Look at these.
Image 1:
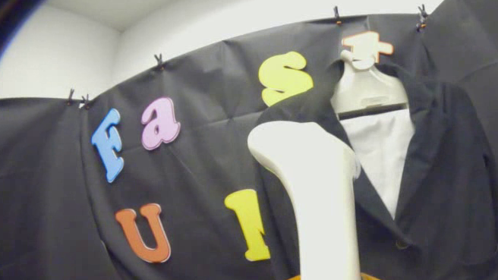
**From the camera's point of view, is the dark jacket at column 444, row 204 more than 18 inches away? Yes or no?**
no

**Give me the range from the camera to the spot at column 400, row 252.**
10.5 inches

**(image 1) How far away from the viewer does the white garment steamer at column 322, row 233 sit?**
4.4 inches

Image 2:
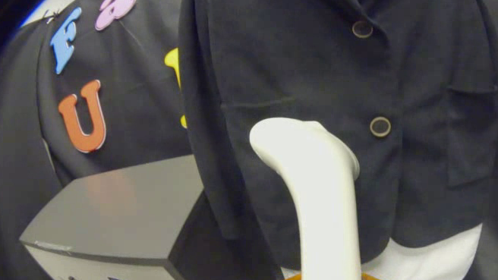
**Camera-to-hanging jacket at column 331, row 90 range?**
8.7 inches

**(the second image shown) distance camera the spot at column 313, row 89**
8.8 inches

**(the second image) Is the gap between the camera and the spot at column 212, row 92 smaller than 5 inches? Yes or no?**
no

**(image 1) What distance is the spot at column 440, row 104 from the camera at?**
12.0 inches

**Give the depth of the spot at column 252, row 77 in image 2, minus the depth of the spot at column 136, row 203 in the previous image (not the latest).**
-29.3 inches

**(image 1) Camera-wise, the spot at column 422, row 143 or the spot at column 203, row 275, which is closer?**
the spot at column 422, row 143

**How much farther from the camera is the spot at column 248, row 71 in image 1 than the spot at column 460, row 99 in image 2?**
28.4 inches

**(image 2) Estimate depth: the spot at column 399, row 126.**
8.4 inches

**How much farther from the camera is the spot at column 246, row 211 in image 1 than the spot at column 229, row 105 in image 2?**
23.5 inches

